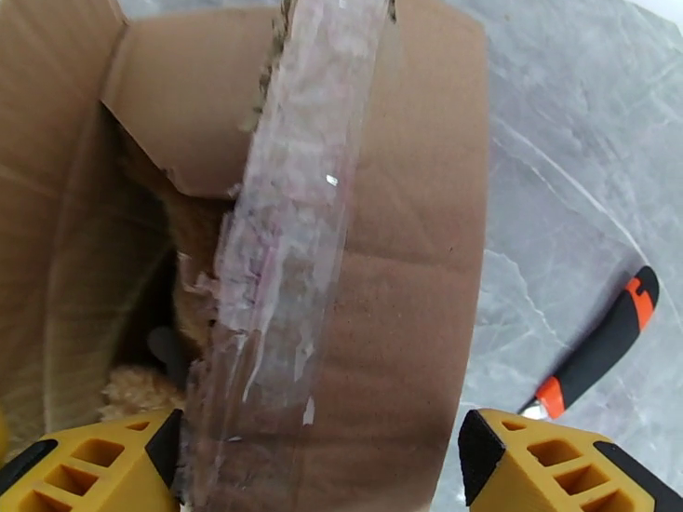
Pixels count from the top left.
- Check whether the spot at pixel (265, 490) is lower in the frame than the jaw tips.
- Yes.
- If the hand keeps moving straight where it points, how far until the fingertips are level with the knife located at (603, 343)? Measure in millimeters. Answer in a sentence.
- In the pointing direction, the distance still to close between the jaws and the knife located at (603, 343) is 106 mm.
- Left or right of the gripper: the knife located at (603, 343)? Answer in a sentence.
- Relative to the gripper, the knife located at (603, 343) is on the right.
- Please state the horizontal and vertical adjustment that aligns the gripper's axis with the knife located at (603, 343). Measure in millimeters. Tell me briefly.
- Move 208 mm to the right and 89 mm down.
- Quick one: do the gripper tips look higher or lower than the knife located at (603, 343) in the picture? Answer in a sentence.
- In the picture, the gripper tips appear lower than the knife located at (603, 343).
